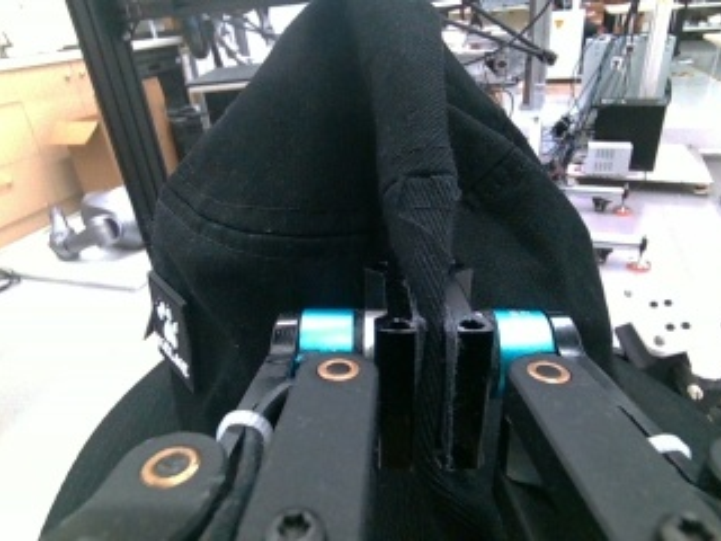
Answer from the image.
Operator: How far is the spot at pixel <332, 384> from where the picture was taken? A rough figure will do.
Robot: about 7 cm
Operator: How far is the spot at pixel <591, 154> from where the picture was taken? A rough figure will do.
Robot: about 259 cm
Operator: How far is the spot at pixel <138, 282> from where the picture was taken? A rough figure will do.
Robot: about 202 cm
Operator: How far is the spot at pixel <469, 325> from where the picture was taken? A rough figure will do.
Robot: about 9 cm
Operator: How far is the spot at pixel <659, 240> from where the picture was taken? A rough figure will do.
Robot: about 212 cm
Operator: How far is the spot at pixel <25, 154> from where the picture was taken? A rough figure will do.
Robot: about 262 cm
